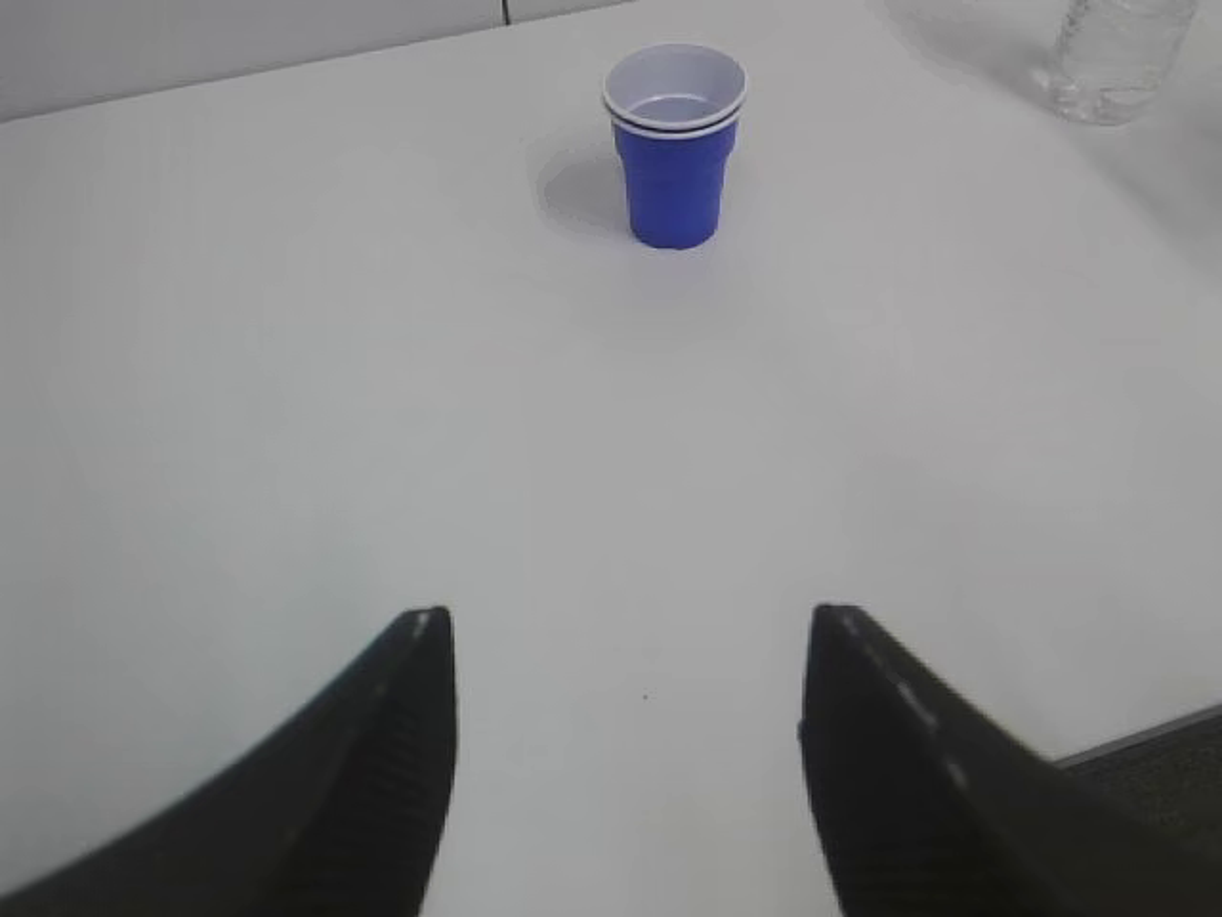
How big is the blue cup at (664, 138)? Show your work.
Real size ≈ 10.4 cm
Edges: (642, 243), (684, 45)
Size in pixels = √((684 − 642)² + (243 − 45)²) = 202 px
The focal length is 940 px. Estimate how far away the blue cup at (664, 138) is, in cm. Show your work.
Depth = focal length × real size ÷ size in pixels = 940 × 10.4 ÷ 202 = 48.4 cm
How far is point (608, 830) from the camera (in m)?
0.330
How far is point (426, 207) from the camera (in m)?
0.551
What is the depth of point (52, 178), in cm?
58.4
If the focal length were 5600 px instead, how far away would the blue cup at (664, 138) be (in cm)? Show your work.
Depth = focal length × real size ÷ size in pixels = 5600 × 10.4 ÷ 202 = 288.3 cm
